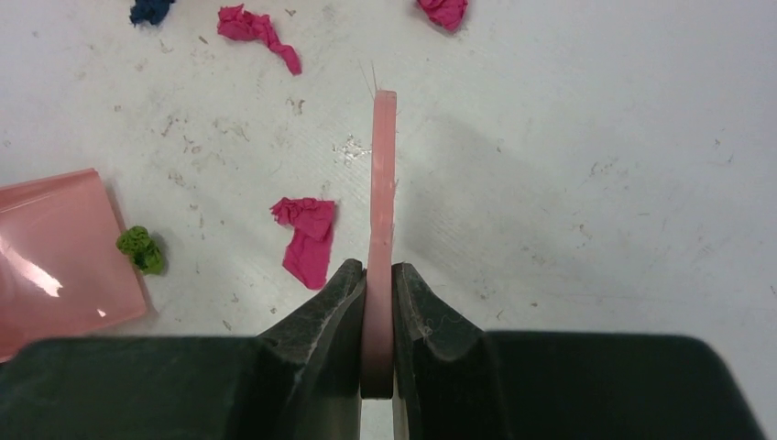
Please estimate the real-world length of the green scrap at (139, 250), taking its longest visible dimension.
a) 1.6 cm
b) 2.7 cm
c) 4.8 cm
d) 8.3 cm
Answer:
c)
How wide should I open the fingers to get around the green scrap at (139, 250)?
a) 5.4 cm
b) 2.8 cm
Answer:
b)
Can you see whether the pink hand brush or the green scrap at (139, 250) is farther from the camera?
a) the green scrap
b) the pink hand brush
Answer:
a)
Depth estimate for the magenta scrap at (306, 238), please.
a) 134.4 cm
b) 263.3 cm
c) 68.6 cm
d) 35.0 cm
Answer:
d)
